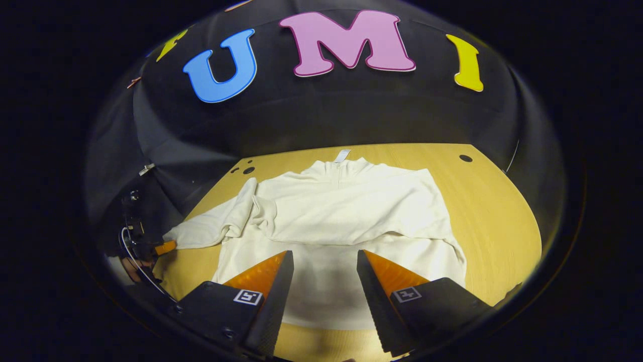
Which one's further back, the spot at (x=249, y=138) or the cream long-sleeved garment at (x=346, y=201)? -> the spot at (x=249, y=138)
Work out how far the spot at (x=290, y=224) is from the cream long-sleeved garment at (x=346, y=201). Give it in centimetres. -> Roughly 13.7 centimetres in a straight line.
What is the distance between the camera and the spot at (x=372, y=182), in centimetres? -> The camera is 39.5 centimetres from the spot at (x=372, y=182).
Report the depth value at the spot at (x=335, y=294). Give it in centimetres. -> Around 18.4 centimetres.
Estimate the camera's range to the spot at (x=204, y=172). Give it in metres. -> The spot at (x=204, y=172) sits about 0.652 metres away.
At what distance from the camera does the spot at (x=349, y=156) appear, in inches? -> I'd estimate 22.1 inches.
